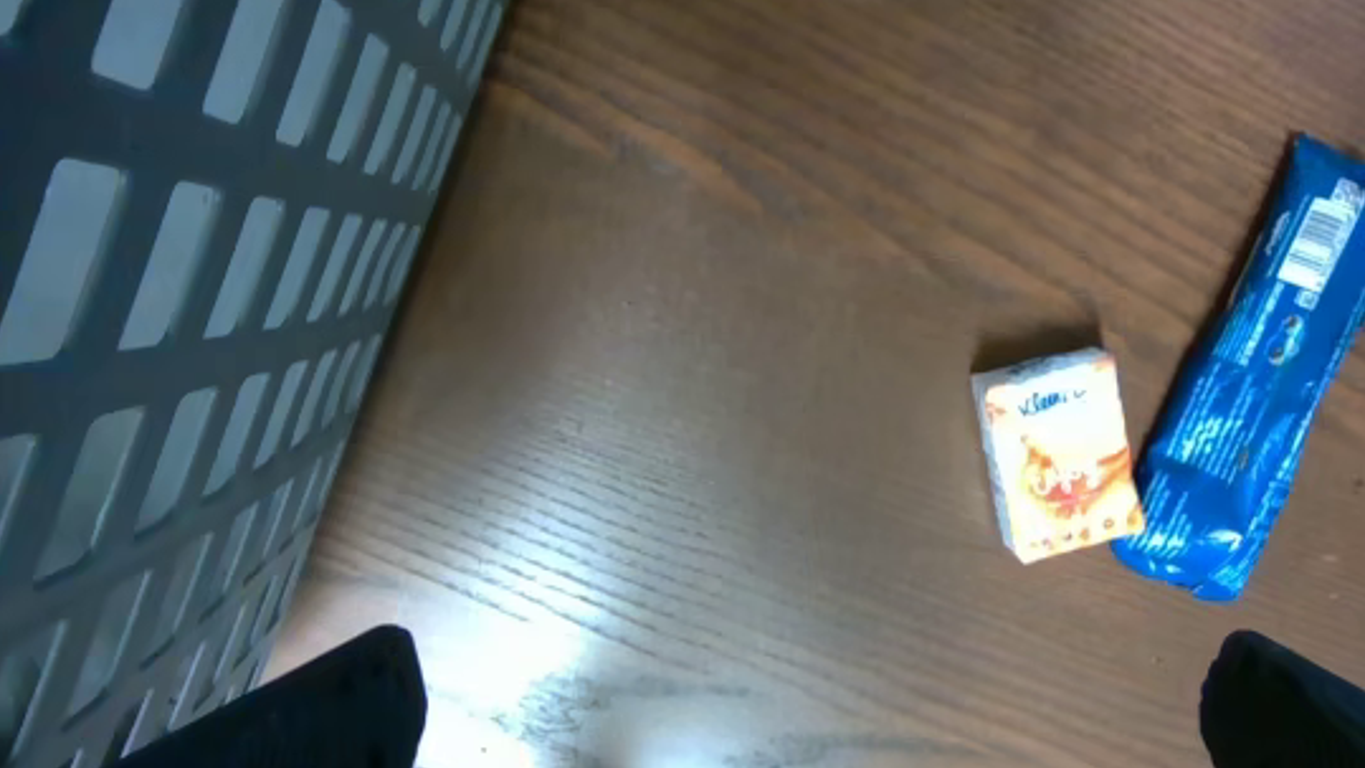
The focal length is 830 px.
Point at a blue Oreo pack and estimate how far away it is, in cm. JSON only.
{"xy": [1346, 216], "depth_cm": 31.9}
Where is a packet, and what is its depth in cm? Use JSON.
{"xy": [1047, 399], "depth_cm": 31.2}
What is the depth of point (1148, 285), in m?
0.344
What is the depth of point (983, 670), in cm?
35.2
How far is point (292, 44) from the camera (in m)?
0.132
